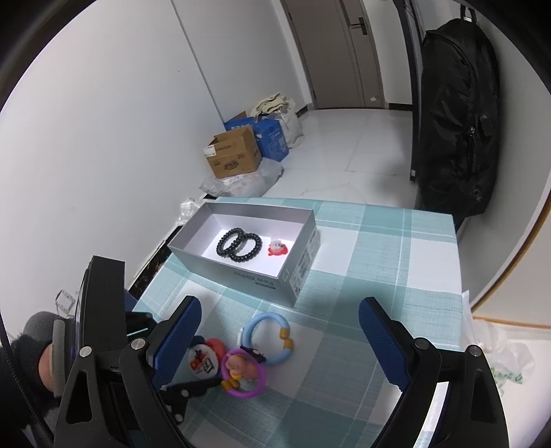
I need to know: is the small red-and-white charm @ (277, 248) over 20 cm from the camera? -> yep
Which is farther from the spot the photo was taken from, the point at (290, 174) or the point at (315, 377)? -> the point at (290, 174)
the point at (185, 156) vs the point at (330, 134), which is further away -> the point at (330, 134)
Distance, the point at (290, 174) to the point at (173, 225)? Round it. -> approx. 74 cm
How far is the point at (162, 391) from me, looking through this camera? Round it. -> approx. 13 cm
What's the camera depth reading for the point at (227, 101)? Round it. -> approx. 119 cm
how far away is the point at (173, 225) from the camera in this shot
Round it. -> approx. 106 cm
